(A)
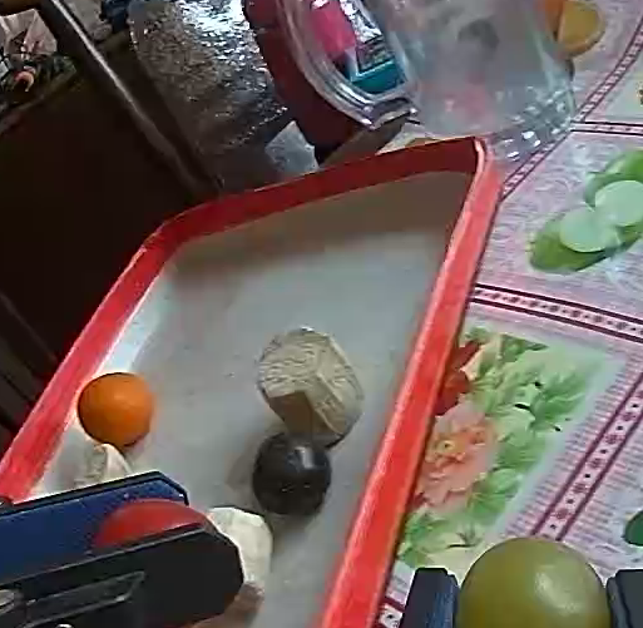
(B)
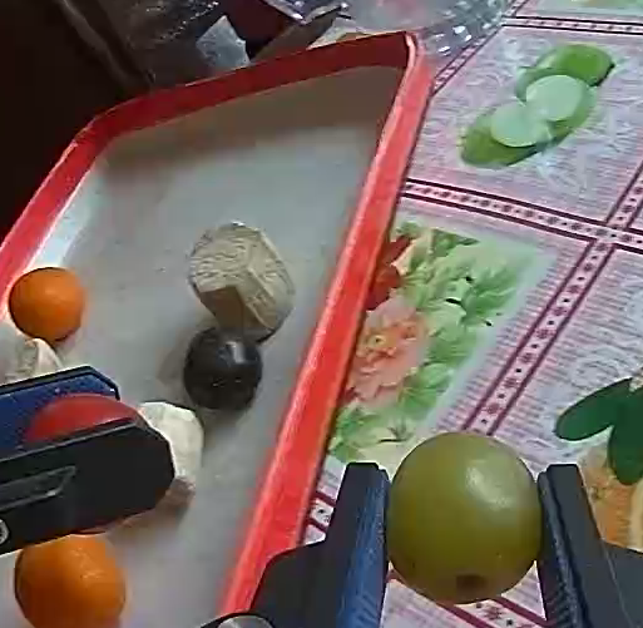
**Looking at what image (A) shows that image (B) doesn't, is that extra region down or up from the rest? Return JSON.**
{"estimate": "up"}

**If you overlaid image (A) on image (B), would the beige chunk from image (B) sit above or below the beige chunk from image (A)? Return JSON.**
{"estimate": "above"}

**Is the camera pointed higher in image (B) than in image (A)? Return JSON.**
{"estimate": "no"}

